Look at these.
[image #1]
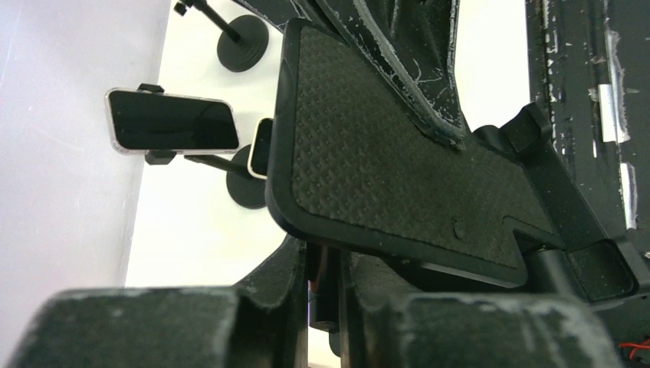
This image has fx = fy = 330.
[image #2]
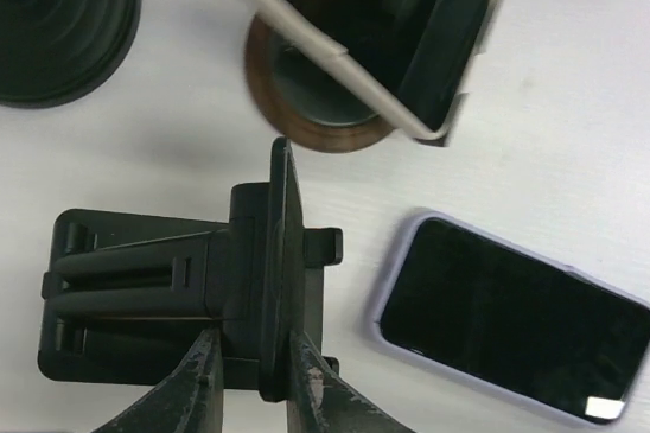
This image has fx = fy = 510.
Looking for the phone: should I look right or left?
right

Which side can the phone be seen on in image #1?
left

